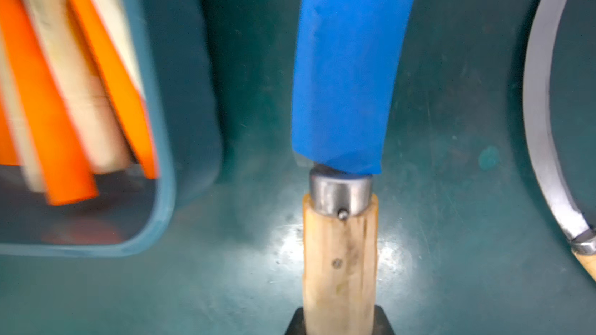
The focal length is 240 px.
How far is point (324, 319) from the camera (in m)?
0.069
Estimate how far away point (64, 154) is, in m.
0.161
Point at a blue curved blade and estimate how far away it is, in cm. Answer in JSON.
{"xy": [354, 9], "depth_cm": 5.6}
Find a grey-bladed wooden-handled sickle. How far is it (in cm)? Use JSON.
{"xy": [592, 252], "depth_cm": 14.6}
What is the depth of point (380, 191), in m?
0.176
